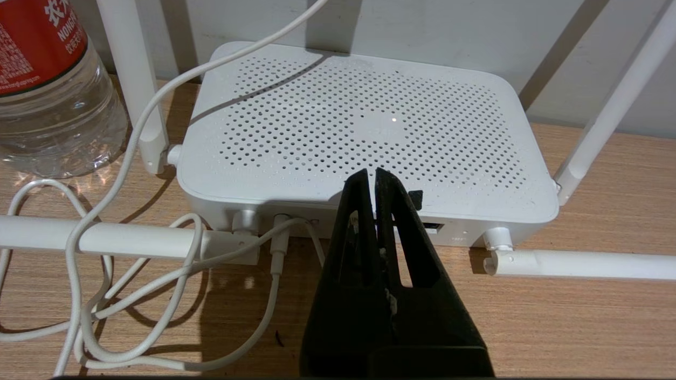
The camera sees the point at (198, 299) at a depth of 7.0 in.
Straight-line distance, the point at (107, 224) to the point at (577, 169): 10.0 in.
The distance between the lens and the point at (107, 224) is 6.5 in.
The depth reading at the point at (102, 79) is 7.5 in.
